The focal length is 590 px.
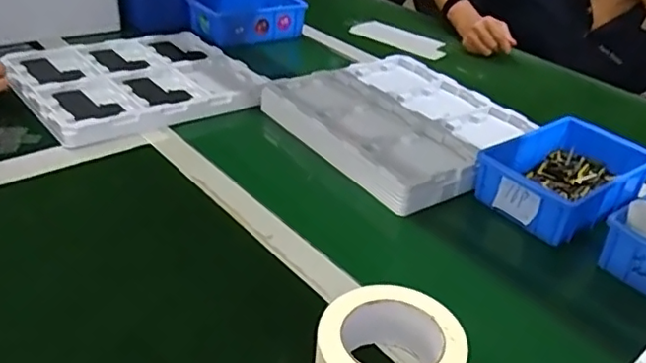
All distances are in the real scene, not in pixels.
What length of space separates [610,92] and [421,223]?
0.533m

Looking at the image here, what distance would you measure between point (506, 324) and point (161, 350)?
0.455m

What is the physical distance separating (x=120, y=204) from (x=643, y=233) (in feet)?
1.778

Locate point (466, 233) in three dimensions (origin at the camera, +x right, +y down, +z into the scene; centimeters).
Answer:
(17.7, 6.4, 72.5)

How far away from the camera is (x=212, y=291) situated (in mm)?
526

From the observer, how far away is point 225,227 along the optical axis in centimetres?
59.5

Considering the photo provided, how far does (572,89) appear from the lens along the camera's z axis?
105.8 cm

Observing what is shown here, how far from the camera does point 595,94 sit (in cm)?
104.0

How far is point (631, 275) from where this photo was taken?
58.6 centimetres

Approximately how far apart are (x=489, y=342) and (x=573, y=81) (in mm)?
561

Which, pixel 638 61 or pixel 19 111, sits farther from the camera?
pixel 638 61

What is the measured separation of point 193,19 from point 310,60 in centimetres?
23.7

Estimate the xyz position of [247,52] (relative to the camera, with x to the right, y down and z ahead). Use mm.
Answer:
(-143, -243, 1139)

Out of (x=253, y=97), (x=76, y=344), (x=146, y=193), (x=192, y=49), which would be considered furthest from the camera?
(x=192, y=49)

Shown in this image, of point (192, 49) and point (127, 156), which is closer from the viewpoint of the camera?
point (127, 156)

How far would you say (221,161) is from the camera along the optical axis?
0.880 metres

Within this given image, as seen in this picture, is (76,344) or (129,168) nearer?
(76,344)

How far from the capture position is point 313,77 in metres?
0.915

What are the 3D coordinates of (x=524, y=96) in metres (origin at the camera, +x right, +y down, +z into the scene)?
(0.352, -0.148, 1.036)

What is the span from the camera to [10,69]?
864mm

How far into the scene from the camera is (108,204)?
2.089ft

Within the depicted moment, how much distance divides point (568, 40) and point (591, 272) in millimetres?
743

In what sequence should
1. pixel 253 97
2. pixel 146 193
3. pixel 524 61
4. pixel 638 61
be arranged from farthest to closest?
pixel 638 61
pixel 524 61
pixel 253 97
pixel 146 193
